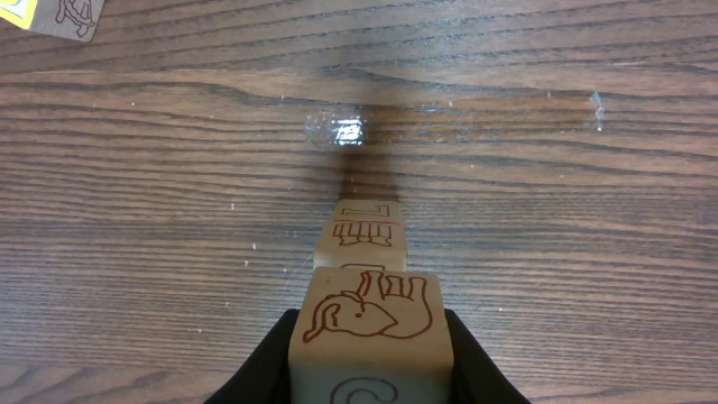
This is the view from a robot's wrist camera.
Seen from the camera, of the red-lettered cube at (361, 213) and the bare wooden table at (583, 258) the further one is the bare wooden table.
The distance between the lens and the elephant cube at (368, 317) is 0.079 m.
Pixel (682, 148) is at a depth of 0.159 m.
